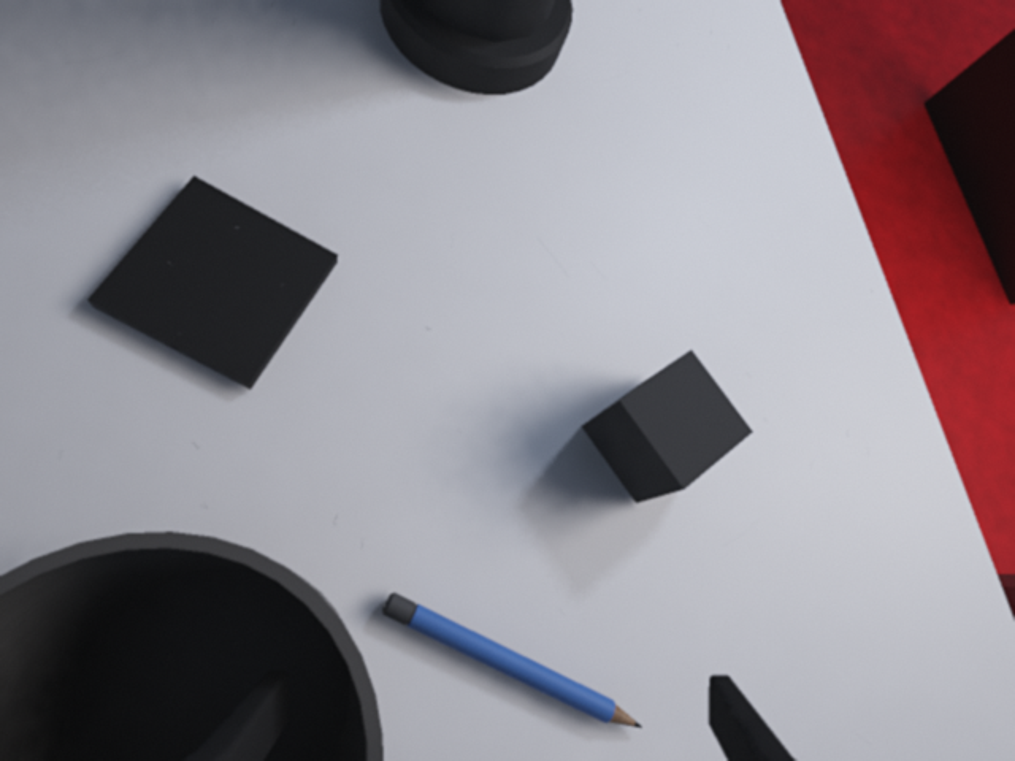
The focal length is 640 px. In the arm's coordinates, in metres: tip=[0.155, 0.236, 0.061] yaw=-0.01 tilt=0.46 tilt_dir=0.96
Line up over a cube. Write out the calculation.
Cube: at (668, 430)
Spot straight below the gripper: (428, 656)
Gap right in the image ≈ 0.076 m
Gap up in the image ≈ 0.076 m
Image right, in the arm's axes = (cos(yaw), sin(yaw)) = (cos(-0.01), sin(-0.01)) = (1.000, -0.010)
Image up, in the arm's axes = (-sin(yaw), cos(yaw)) = (0.010, 1.000)
Move = gap right * image right + gap up * image up = 0.076 * (1.000, -0.010) + 0.076 * (0.010, 1.000) = (0.077, 0.075) m
Goal = tip + move = (0.155, 0.236) + (0.077, 0.075) = (0.232, 0.311) m
Length of the move = sqrt(0.077^2 + 0.075^2) = 0.107 m
Lined up already (within 0.02 m)? 0.107 >= 0.02, so no
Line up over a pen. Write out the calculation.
Pen: at (505, 660)
Spot straight below the gripper: (428, 656)
Gap right in the image ≈ 0.025 m
Gap up in the image ≈ -0.001 m
Image right, in the arm's axes = (cos(yaw), sin(yaw)) = (cos(-0.01), sin(-0.01)) = (1.000, -0.010)
Image up, in the arm's axes = (-sin(yaw), cos(yaw)) = (0.010, 1.000)
Move = gap right * image right + gap up * image up = 0.025 * (1.000, -0.010) + (-0.001) * (0.010, 1.000) = (0.025, -0.001) m
Goal = tip + move = (0.155, 0.236) + (0.025, -0.001) = (0.180, 0.235) m
Length of the move = sqrt(0.025^2 + (-0.001)^2) = 0.025 m
Lined up already (within 0.02 m)? 0.025 >= 0.02, so no
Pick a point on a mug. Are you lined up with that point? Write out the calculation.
Mug: at (172, 653)
Spot straight below the gripper: (428, 656)
Gap right in the image ≈ -0.080 m
Gap up in the image ≈ 0.002 m
Image right, in the arm's axes = (cos(yaw), sin(yaw)) = (cos(-0.01), sin(-0.01)) = (1.000, -0.010)
Image up, in the arm's axes = (-sin(yaw), cos(yaw)) = (0.010, 1.000)
Move = gap right * image right + gap up * image up = -0.080 * (1.000, -0.010) + 0.002 * (0.010, 1.000) = (-0.080, 0.003) m
Goal = tip + move = (0.155, 0.236) + (-0.080, 0.003) = (0.075, 0.239) m
Length of the move = sqrt((-0.080)^2 + 0.003^2) = 0.080 m
Lined up (within 0.02 m)? 0.080 >= 0.02, so no
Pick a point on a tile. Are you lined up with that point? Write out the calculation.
Tile: at (216, 281)
Spot straight below the gripper: (428, 656)
Gap right in the image ≈ -0.084 m
Gap up in the image ≈ 0.127 m
Image right, in the arm's axes = (cos(yaw), sin(yaw)) = (cos(-0.01), sin(-0.01)) = (1.000, -0.010)
Image up, in the arm's axes = (-sin(yaw), cos(yaw)) = (0.010, 1.000)
Move = gap right * image right + gap up * image up = -0.084 * (1.000, -0.010) + 0.127 * (0.010, 1.000) = (-0.083, 0.128) m
Goal = tip + move = (0.155, 0.236) + (-0.083, 0.128) = (0.072, 0.364) m
Length of the move = sqrt((-0.083)^2 + 0.128^2) = 0.153 m
Lined up (within 0.02 m)? 0.153 >= 0.02, so no
